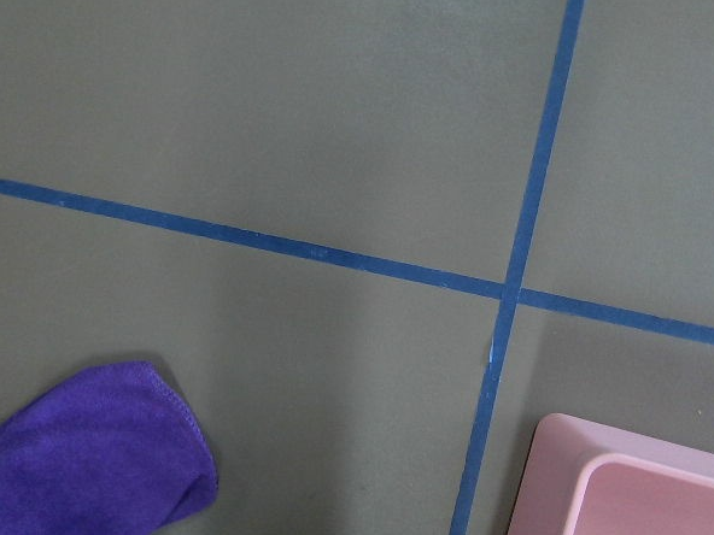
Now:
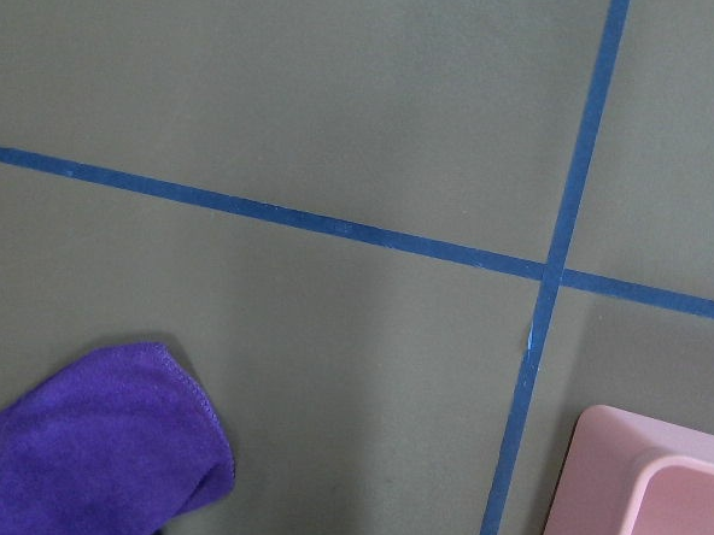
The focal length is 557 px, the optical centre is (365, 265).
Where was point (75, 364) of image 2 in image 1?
[66, 382]
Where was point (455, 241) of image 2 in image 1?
[421, 264]
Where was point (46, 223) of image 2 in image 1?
[39, 250]
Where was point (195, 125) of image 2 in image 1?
[181, 159]
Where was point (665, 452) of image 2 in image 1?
[603, 451]
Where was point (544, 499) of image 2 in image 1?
[507, 502]
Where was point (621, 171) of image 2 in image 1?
[570, 200]
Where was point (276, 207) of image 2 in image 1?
[257, 234]
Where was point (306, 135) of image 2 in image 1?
[284, 167]
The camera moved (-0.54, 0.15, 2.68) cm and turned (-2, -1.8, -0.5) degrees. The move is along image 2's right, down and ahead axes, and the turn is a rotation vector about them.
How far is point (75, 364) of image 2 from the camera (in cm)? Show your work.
Same point in image 1: (66, 382)
Lens distortion: small
With the camera's turn undone = (66, 382) rotated by (2, 1.8, 0.5) degrees = (89, 358)
Disparity in x = 89 - 75 = 14 px
Pixels from centre = 89 - 365 = -276 px
Depth = (focal length * move right - pixels from centre * move ahead) / disparity = (557 * (-0.54) - (-276) * 2.68) / 14 = (-300.78 - (-739.68)) / 14 = 438.9 / 14 = 31.3 cm
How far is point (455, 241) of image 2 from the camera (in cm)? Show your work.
Same point in image 1: (421, 264)
Lens distortion: small
With the camera's turn undone = (421, 264) rotated by (2, 1.8, 0.5) degrees = (439, 245)
Disparity in x = 439 - 455 = -16 px
Pixels from centre = 439 - 365 = 74 px
Depth = (focal length * move right - pixels from centre * move ahead) / disparity = (557 * (-0.54) - 74 * 2.68) / (-16) = (-300.78 - 198.32) / (-16) = -499.1 / (-16) = 31.2 cm
